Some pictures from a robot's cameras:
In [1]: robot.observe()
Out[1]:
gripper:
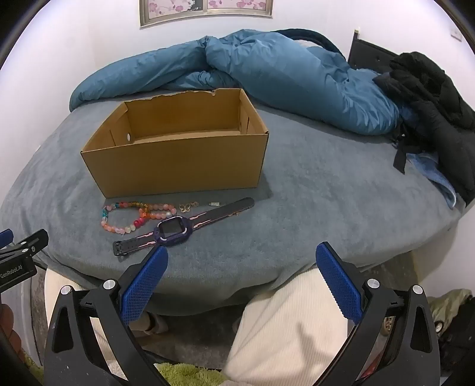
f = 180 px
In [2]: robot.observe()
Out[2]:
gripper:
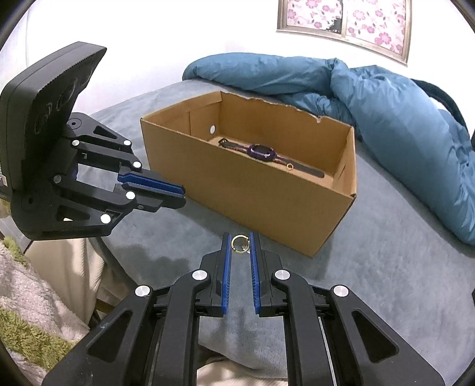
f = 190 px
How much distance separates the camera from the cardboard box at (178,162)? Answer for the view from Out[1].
24.8 cm.
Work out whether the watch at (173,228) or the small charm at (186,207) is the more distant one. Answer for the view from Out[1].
The small charm.
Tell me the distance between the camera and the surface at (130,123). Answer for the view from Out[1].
36.8 cm.
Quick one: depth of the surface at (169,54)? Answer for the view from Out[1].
55.0 cm.
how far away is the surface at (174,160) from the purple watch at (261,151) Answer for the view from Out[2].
18.9 cm.
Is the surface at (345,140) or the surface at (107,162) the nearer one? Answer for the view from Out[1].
The surface at (107,162).
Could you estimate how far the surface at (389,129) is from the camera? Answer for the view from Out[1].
50.1 cm.
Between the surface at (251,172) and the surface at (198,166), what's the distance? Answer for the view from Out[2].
7.5 cm.
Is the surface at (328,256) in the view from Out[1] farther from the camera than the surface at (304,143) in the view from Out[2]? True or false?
False.
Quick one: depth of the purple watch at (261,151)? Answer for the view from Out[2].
37.3 cm.
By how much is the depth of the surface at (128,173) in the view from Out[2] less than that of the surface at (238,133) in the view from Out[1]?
32.1 cm.
